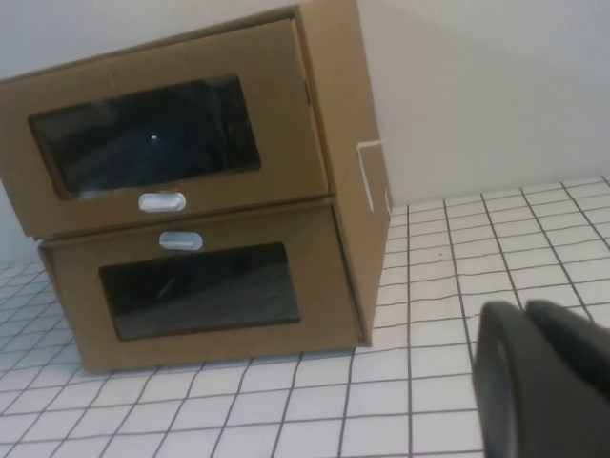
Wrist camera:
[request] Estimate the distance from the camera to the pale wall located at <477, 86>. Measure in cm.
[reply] 72.8 cm
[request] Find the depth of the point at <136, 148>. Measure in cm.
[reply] 45.2 cm
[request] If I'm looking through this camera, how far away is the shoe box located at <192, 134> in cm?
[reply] 43.8 cm
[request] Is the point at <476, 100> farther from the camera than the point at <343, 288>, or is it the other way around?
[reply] the point at <476, 100>
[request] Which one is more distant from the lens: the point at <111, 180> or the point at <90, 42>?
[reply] the point at <90, 42>
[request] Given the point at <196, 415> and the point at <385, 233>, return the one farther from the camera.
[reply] the point at <385, 233>
